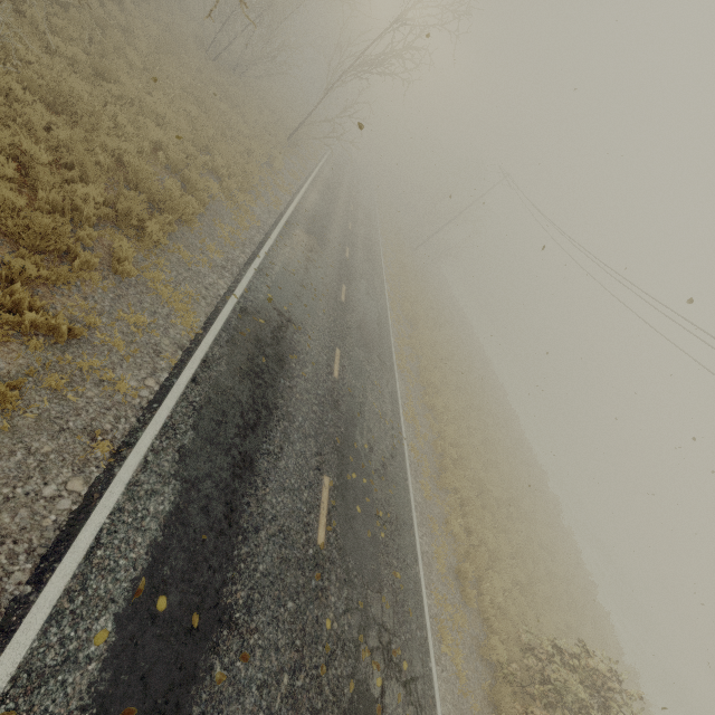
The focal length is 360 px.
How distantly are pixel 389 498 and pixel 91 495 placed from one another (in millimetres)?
6835

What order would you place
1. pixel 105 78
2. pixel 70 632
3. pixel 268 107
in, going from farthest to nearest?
pixel 268 107, pixel 105 78, pixel 70 632

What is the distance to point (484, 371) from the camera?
3259 cm

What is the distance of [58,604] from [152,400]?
9.57ft

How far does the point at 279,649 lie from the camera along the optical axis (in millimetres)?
5117

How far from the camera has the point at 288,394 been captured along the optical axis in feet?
28.0

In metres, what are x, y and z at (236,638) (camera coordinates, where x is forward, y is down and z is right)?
(4.77, 3.75, -1.62)

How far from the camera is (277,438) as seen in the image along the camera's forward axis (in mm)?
7445

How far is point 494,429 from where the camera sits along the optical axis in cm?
2472

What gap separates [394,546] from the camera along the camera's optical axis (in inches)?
338

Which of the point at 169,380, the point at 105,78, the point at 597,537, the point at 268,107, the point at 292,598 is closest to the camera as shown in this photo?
the point at 292,598

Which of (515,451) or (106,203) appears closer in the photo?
(106,203)

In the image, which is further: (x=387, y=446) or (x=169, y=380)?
(x=387, y=446)

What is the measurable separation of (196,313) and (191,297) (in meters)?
0.40

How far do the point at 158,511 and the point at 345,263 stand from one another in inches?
589

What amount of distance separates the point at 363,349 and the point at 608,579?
3085 centimetres

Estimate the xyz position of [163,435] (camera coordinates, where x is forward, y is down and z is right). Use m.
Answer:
(5.66, 1.23, -3.07)

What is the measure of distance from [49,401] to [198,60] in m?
20.0

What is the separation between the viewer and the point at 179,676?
13.5 feet

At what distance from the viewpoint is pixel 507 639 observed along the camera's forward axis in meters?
10.4

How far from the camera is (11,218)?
5746mm

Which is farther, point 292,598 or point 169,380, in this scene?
point 169,380
